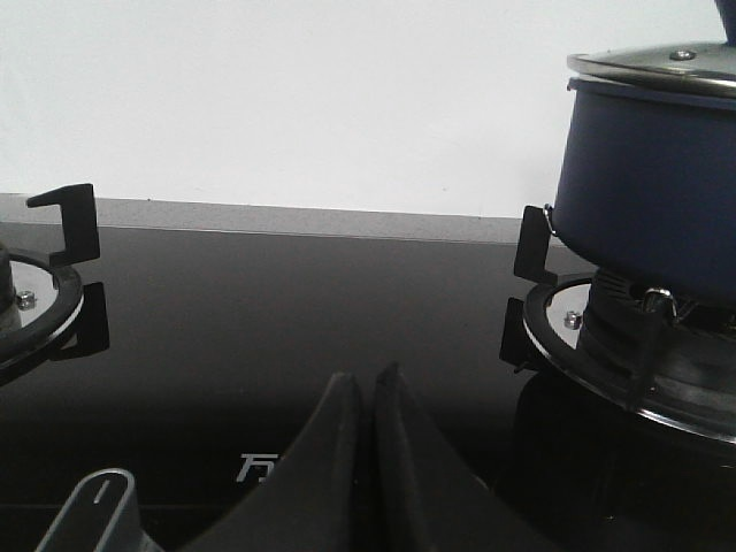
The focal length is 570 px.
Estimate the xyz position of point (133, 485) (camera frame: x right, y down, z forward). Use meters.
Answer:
(-0.066, 0.066, 0.162)

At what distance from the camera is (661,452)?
0.831ft

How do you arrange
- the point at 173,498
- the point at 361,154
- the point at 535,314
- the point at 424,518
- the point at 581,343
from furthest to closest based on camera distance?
the point at 361,154 > the point at 535,314 > the point at 581,343 > the point at 173,498 > the point at 424,518

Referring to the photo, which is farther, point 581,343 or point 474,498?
point 581,343

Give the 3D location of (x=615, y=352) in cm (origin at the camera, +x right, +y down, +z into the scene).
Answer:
(12.7, 5.1, 29.4)

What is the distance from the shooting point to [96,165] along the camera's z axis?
539 mm

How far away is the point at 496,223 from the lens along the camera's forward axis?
0.552m

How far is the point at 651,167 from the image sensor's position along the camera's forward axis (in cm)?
24.5

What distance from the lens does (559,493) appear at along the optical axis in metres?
0.227

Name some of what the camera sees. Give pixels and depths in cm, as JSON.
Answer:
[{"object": "pot", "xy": [650, 196], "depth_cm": 24.8}]

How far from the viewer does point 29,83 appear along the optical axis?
0.508 m

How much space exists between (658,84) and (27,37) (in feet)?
1.649

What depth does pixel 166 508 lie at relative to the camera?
8.24 inches

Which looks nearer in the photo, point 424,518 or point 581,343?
point 424,518

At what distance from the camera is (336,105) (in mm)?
531

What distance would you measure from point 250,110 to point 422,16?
178mm

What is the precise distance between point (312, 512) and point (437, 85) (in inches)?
19.84

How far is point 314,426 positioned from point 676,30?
574mm
